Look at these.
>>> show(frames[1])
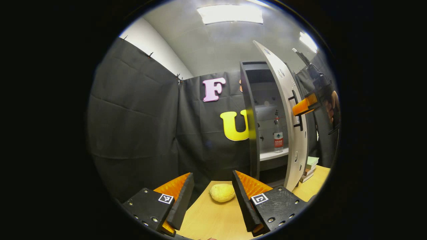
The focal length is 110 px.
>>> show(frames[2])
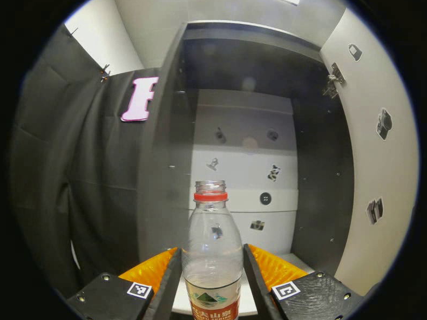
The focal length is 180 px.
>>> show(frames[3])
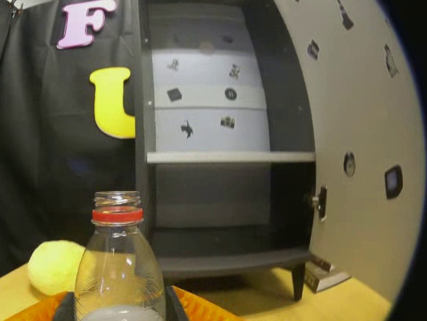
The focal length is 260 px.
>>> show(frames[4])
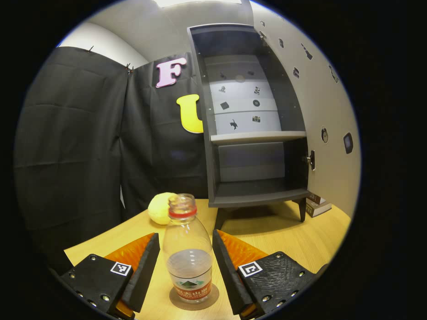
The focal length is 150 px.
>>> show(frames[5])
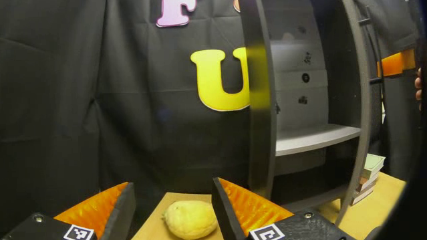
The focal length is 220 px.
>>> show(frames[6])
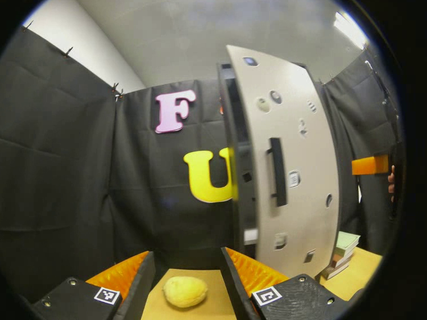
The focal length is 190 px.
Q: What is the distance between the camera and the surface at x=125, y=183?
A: 39.3 inches or so.
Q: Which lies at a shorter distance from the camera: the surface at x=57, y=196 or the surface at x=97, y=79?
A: That would be the surface at x=57, y=196.
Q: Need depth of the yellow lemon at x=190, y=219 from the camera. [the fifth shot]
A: Its depth is about 23.2 inches.
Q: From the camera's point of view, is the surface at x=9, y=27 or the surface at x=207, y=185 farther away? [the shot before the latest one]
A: Probably the surface at x=207, y=185.
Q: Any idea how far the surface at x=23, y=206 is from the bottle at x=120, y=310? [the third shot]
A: They're about 37.8 inches apart.
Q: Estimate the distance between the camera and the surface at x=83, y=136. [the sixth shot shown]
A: Approximately 34.7 inches.
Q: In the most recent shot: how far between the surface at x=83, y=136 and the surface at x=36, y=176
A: 17.5 inches
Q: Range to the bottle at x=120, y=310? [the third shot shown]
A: Estimated at 4.0 inches.
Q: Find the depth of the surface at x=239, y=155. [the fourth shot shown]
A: I'd estimate 27.2 inches.
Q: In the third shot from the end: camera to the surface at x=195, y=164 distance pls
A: That's 35.5 inches.
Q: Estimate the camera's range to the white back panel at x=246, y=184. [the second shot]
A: 19.3 inches or so.
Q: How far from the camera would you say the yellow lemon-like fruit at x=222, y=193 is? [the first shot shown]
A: The depth is 19.9 inches.
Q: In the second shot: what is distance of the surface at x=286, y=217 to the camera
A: The camera is 18.4 inches from the surface at x=286, y=217.
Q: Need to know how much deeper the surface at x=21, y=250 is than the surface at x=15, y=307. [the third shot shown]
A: 16.9 inches more distance.
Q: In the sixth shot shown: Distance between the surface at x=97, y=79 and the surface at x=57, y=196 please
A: The distance is about 40.5 inches.
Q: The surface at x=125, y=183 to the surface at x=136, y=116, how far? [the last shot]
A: 21.6 inches or so.
